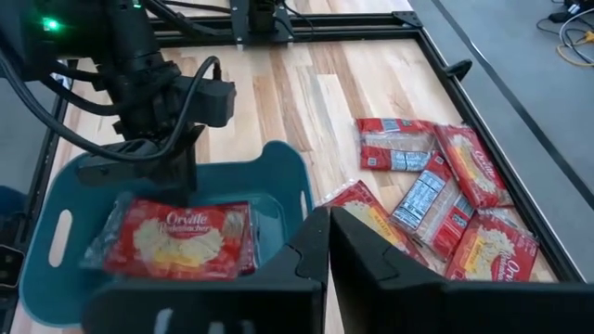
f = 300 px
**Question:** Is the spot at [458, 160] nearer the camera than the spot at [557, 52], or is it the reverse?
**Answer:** the spot at [458, 160]

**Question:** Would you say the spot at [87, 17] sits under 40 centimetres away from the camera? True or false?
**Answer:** true

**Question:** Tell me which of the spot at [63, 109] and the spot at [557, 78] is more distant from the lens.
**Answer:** the spot at [557, 78]

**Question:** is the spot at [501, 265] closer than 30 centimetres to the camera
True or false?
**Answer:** false

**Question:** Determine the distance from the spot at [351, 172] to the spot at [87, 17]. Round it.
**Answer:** around 39 centimetres

